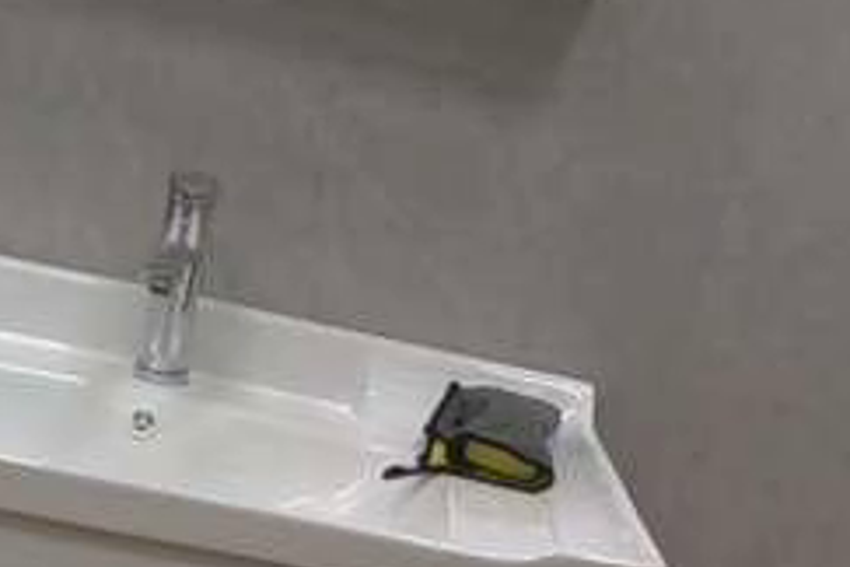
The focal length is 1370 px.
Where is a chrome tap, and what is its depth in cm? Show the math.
Position in the image: (180, 267)
Endpoints: (156, 378), (194, 171)
Apparent span = √((194 - 156)² + (378 - 171)²) = 210 px
Physical span ≈ 18.6 cm
Depth = focal length · physical span / apparent span = 1370 · 18.6 / 210 = 121.3 cm
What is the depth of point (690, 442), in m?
1.33
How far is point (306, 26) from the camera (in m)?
1.21
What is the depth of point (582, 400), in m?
1.28
